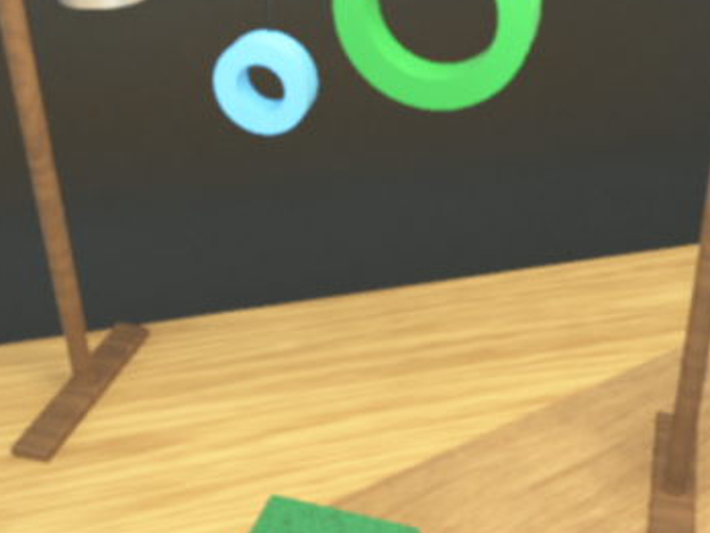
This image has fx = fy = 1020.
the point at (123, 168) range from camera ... 1.017m.
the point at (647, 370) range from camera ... 0.830m.
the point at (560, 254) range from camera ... 1.184m.
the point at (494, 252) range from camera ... 1.164m.
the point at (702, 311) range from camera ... 0.616m.
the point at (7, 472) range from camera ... 0.759m.
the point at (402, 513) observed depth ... 0.710m.
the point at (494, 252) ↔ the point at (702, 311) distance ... 0.551m.
